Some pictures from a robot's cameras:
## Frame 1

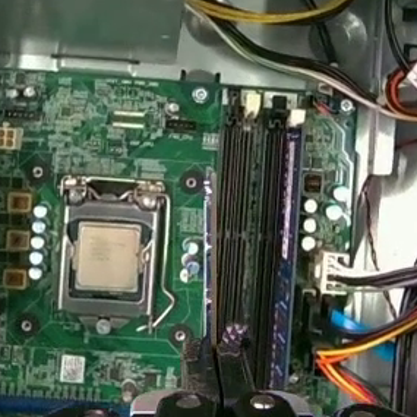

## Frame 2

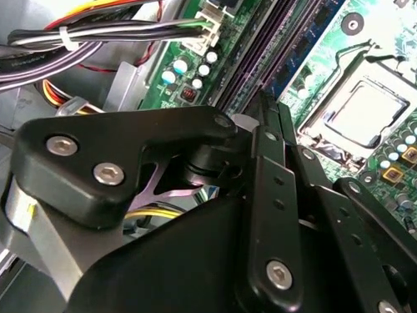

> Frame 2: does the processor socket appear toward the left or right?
Right.
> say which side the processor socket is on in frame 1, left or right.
Left.
